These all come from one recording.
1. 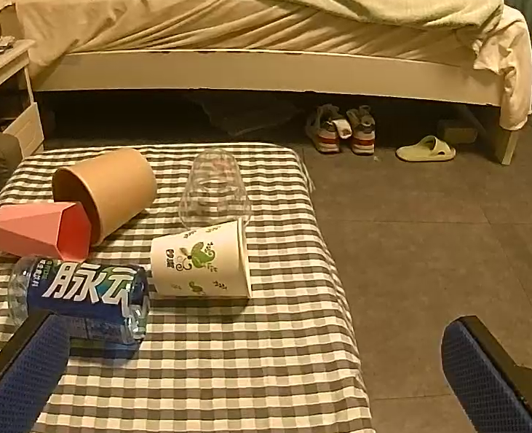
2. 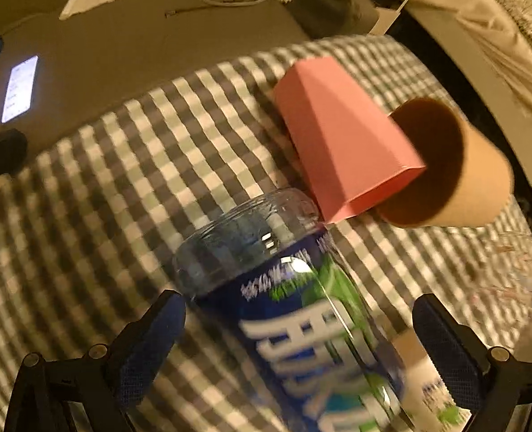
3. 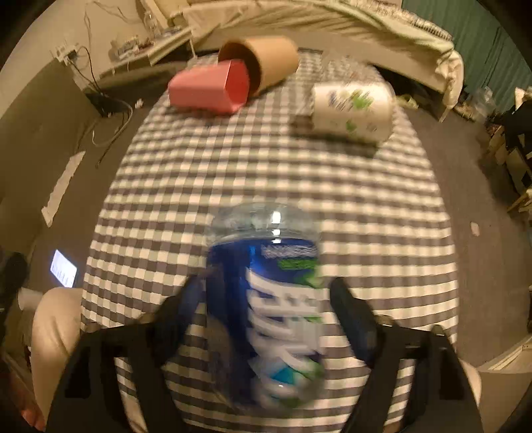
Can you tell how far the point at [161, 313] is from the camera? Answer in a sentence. The point at [161, 313] sits 0.07 metres from the camera.
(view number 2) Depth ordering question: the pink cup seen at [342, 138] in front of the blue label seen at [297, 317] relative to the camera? no
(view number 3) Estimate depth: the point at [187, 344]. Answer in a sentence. From where the picture was taken, the point at [187, 344] is about 0.13 metres away.
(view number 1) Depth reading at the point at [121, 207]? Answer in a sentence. The camera sees the point at [121, 207] at a depth of 0.44 metres.
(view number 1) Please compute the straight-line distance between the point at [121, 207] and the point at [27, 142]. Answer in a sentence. The Euclidean distance from the point at [121, 207] to the point at [27, 142] measures 1.17 metres.
